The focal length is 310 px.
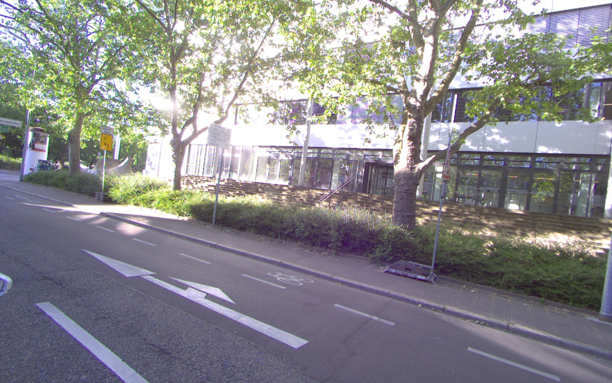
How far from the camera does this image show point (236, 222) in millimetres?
11041

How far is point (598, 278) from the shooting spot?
644 cm

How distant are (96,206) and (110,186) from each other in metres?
2.09

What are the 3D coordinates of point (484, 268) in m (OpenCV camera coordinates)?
(4.09, 1.52, 7.25)

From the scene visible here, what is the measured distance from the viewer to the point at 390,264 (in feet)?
26.3

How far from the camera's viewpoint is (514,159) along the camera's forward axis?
2179 cm

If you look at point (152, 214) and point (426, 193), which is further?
point (426, 193)

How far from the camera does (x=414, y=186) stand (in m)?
8.59

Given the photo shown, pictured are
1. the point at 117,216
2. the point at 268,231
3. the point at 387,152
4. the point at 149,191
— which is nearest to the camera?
the point at 268,231

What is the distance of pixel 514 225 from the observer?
13.0 meters

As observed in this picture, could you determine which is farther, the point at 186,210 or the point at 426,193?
the point at 426,193

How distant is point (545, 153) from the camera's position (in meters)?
16.9

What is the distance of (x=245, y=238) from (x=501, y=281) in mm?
6991

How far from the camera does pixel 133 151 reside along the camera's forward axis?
55.3 meters

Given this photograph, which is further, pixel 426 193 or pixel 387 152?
pixel 387 152

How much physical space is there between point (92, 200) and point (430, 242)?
52.3 ft

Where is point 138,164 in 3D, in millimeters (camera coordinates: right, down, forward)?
(-30175, -6203, 56343)

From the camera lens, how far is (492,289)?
6868mm

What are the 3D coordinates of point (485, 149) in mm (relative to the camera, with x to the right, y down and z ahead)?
(10453, -2865, 18417)

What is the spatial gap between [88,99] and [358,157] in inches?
783

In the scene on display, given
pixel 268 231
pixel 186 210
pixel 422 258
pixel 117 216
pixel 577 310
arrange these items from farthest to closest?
pixel 186 210, pixel 117 216, pixel 268 231, pixel 422 258, pixel 577 310

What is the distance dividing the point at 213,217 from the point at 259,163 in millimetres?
16965

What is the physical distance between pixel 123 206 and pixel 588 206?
22988mm
